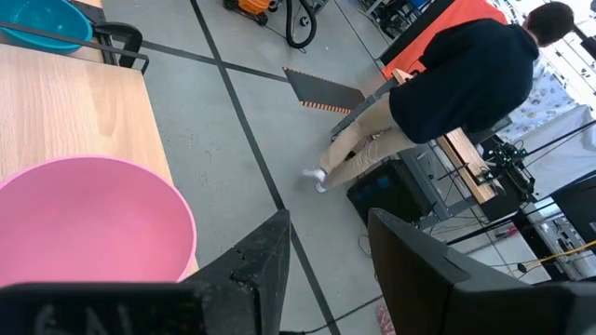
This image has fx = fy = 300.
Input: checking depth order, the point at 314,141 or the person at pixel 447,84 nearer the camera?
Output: the person at pixel 447,84
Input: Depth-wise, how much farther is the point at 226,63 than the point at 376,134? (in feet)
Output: 1.6ft
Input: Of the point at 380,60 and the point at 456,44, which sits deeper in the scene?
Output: the point at 380,60
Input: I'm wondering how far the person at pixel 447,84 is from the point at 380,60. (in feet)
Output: 13.9ft
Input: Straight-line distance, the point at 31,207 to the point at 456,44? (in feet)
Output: 5.4ft
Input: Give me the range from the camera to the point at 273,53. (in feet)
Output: 10.0ft
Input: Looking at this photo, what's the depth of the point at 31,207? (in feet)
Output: 0.9ft
